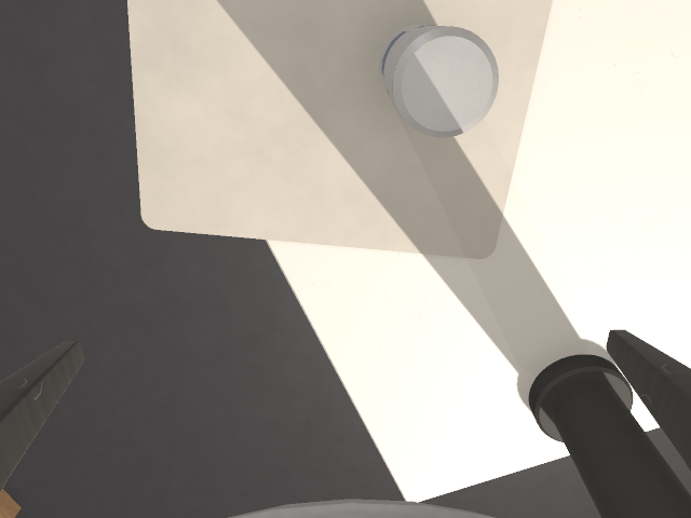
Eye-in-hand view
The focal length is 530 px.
From the camera's viewpoint, the farther of the spot at (x=58, y=179) and the can at (x=439, y=78) is the spot at (x=58, y=179).
Of the spot at (x=417, y=280) and the spot at (x=121, y=299), the shallower in depth is the spot at (x=417, y=280).
Between the spot at (x=632, y=243) and the spot at (x=458, y=485), the one that lies farther from the camera is the spot at (x=458, y=485).
Between the spot at (x=632, y=243) and the can at (x=439, y=78), the distance is 277 mm.
From the lens, the spot at (x=373, y=477) is about 1594 mm away.
The actual distance between the spot at (x=159, y=421) and the spot at (x=373, y=477) is close to 648 mm.
In camera coordinates, the spot at (x=159, y=421) has a depth of 1508 mm.
